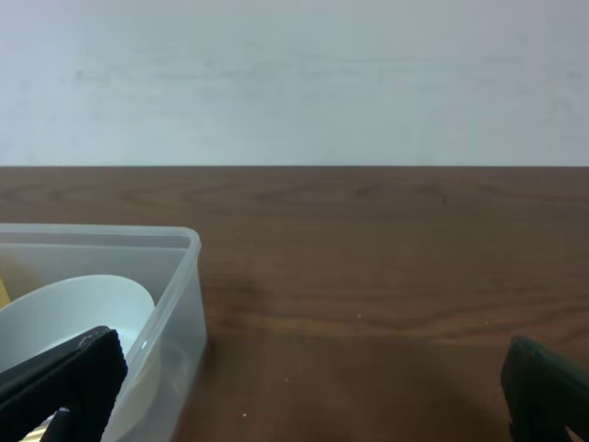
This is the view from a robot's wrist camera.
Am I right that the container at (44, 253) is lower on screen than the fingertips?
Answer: no
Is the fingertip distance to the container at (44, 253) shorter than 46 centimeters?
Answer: yes
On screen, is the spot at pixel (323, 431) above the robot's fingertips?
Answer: no
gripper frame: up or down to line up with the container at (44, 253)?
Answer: down
